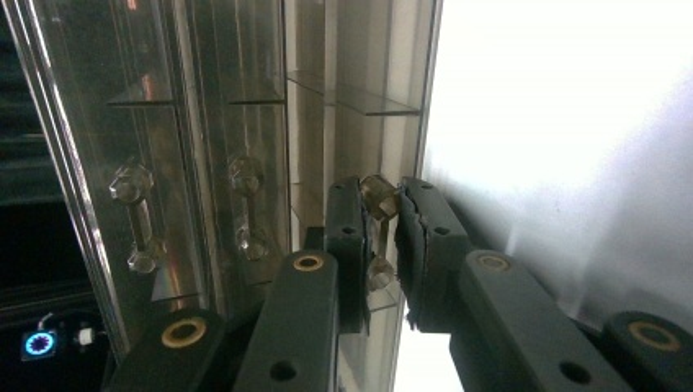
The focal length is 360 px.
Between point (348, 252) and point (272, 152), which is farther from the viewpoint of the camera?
point (272, 152)

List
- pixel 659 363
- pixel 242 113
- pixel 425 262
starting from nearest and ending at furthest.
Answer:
pixel 659 363 → pixel 425 262 → pixel 242 113

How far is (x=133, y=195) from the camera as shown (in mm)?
93

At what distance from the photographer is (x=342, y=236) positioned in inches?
2.89

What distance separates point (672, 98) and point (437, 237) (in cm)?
4.2

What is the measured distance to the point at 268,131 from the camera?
0.331ft

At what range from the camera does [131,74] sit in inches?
3.33

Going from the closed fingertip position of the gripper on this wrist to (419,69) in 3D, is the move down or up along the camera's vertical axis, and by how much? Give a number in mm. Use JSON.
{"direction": "up", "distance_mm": 39}

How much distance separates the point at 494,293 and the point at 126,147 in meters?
0.091

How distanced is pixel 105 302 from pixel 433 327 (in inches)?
3.64

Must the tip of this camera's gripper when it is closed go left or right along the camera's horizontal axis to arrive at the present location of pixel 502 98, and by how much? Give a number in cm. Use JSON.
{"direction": "right", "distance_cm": 2.6}

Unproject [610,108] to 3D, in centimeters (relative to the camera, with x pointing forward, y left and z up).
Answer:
(6.0, -4.6, 1.5)

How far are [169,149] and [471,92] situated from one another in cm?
8.1

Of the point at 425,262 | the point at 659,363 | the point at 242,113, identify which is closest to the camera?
the point at 659,363

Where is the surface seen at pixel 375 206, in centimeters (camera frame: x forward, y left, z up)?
(9.1, -0.8, -0.3)

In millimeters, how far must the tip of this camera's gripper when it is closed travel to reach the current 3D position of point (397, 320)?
44

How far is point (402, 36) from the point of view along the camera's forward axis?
0.088 metres

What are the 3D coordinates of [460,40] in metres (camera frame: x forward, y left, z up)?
(0.091, -0.030, 0.040)

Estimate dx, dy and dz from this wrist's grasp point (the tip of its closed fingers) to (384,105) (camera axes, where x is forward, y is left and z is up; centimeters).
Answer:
(-1.7, 0.0, 3.1)

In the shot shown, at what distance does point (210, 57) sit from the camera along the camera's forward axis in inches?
3.50

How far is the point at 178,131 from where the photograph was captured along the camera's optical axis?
93 mm

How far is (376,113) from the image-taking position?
0.095m

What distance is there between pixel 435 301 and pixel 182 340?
49mm

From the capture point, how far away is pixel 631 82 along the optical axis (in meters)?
0.057

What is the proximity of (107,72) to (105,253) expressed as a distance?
0.049 metres

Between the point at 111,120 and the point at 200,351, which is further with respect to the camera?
the point at 111,120

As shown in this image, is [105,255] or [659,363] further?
[105,255]
